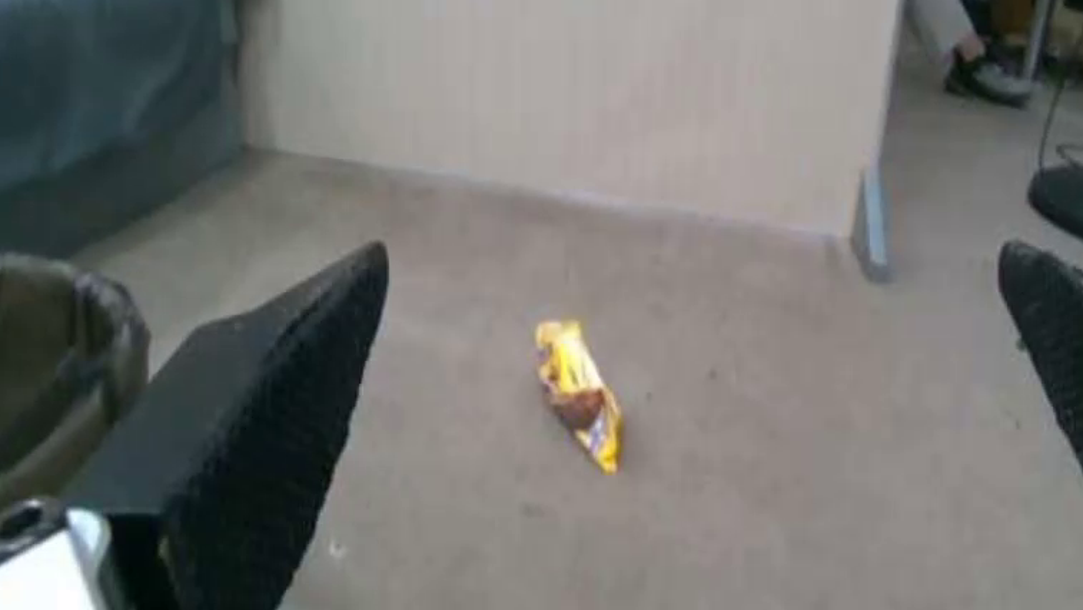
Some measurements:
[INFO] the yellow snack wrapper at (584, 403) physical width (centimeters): 6.4
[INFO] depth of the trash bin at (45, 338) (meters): 0.419
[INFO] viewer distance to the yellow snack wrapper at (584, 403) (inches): 32.3
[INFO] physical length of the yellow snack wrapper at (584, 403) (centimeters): 19.2
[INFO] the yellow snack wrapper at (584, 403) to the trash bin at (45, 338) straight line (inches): 20.0
